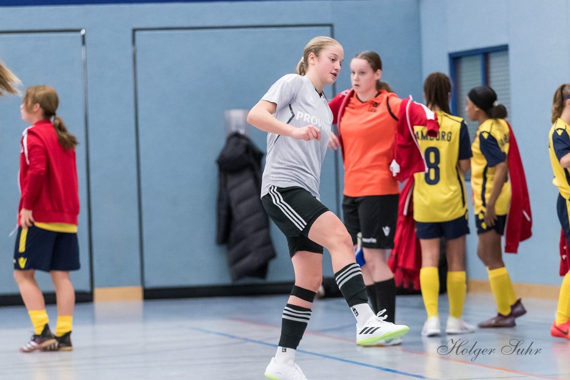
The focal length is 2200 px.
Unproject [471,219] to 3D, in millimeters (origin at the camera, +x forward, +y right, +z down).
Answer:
(24398, 2064, 326)

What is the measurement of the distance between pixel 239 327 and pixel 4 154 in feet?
22.5

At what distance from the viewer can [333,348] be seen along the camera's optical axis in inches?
583

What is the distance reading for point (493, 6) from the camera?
23.3m

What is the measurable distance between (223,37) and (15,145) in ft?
8.88

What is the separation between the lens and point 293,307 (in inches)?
436

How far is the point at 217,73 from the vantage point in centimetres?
2510

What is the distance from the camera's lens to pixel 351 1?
2539cm

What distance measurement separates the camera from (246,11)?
25.2 meters

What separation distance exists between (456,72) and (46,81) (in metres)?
4.63

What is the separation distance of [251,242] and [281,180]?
13.8m

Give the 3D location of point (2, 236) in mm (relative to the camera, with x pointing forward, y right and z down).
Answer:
(24349, -3117, 516)

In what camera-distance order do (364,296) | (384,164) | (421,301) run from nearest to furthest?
(364,296)
(384,164)
(421,301)

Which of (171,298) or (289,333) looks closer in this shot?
(289,333)

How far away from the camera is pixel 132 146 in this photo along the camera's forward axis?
81.9ft

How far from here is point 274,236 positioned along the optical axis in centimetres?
2511

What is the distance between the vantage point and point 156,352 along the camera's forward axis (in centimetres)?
1516

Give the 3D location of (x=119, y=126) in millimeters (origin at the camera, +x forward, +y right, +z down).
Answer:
(24844, -1864, -719)

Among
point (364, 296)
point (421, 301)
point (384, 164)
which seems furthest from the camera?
point (421, 301)

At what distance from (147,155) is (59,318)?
954 centimetres

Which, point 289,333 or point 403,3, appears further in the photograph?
point 403,3

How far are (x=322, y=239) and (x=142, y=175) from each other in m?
14.6
